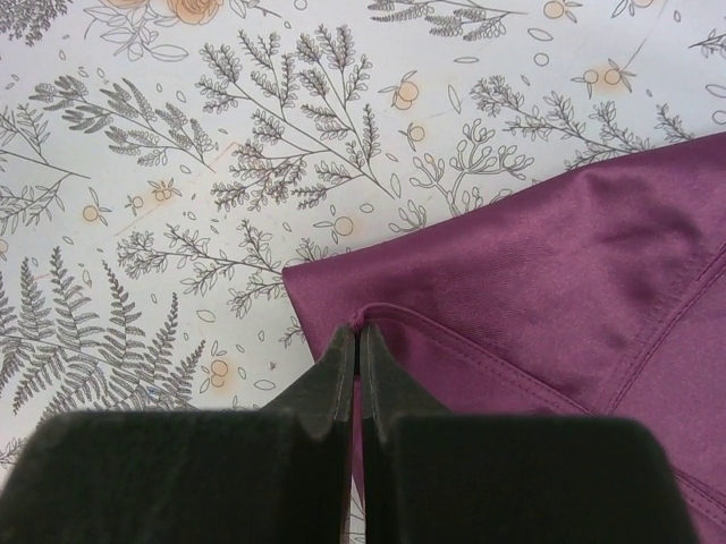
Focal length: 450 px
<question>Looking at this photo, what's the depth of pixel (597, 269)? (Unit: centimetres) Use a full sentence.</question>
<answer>Pixel (597, 269) appears at a camera distance of 19.0 cm.</answer>
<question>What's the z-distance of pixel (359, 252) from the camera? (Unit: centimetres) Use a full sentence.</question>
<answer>The distance between the lens and pixel (359, 252) is 19.6 cm.</answer>
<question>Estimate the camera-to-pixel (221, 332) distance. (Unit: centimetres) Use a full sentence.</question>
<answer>The camera sees pixel (221, 332) at a depth of 22.1 cm.</answer>
